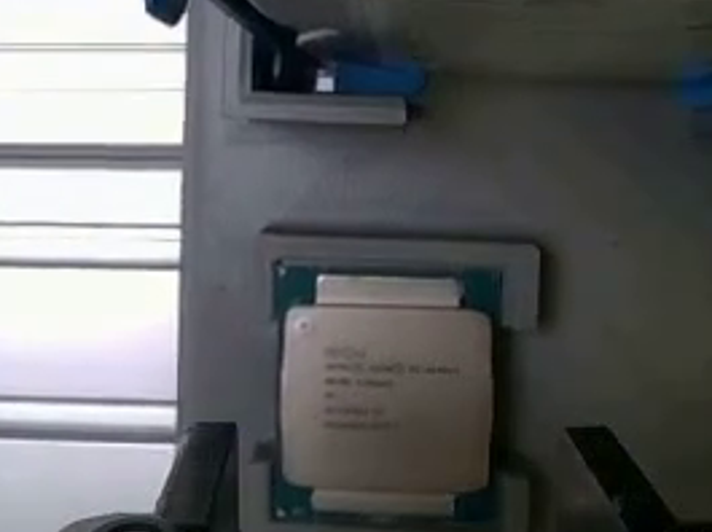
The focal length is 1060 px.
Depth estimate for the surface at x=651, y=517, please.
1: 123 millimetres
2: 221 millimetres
1
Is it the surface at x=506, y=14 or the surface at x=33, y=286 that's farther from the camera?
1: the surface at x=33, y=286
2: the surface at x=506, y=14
1
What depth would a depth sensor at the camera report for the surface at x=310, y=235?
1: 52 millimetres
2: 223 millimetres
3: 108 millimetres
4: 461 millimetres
2
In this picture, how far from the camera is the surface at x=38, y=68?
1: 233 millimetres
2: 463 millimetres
1
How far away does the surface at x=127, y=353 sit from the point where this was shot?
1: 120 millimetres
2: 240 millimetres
2
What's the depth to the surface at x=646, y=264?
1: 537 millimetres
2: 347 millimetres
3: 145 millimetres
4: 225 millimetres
4
